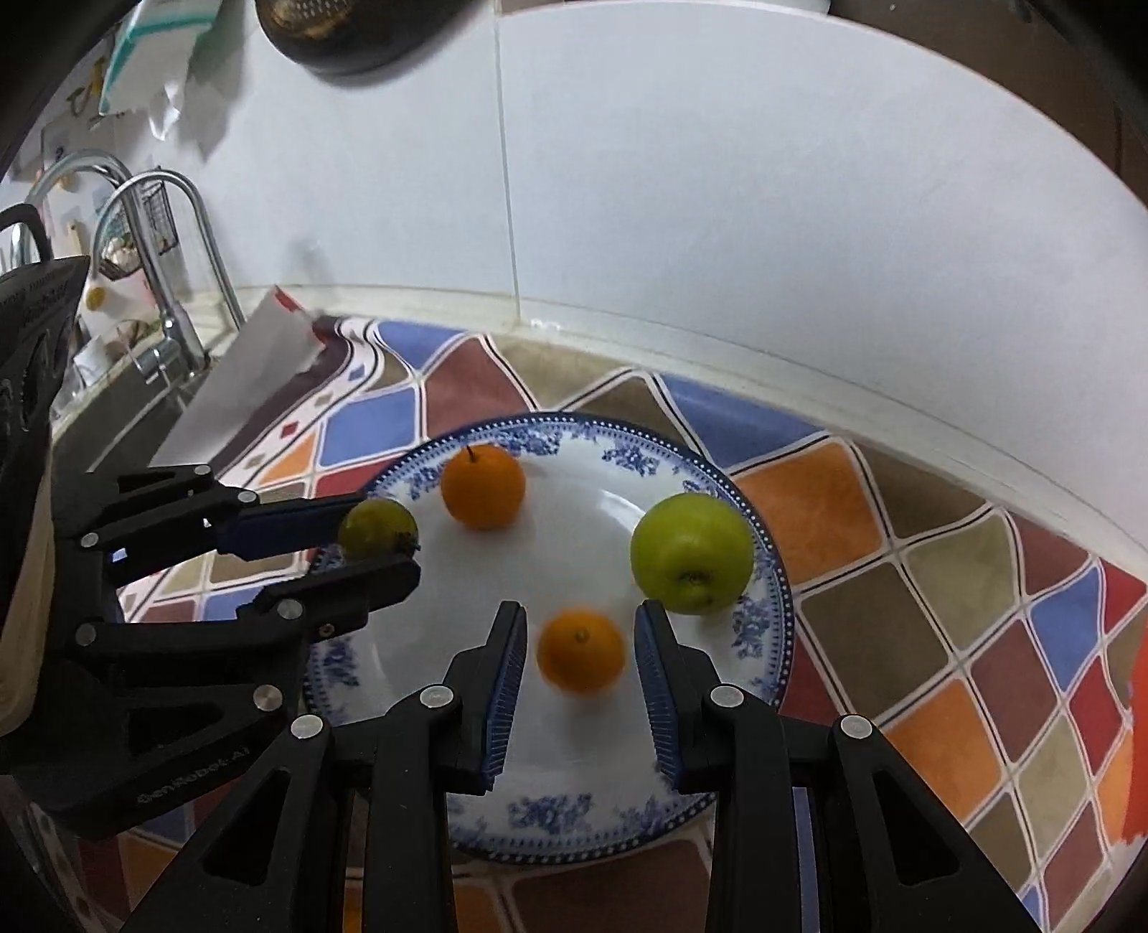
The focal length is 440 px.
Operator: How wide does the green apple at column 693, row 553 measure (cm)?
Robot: Somewhere near 4.8 centimetres.
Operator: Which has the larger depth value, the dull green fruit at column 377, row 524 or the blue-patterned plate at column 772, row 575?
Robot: Looks like the blue-patterned plate.
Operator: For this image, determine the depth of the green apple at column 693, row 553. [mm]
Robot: That's 154 millimetres.
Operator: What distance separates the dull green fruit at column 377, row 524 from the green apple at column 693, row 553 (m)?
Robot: Approximately 0.109 metres.
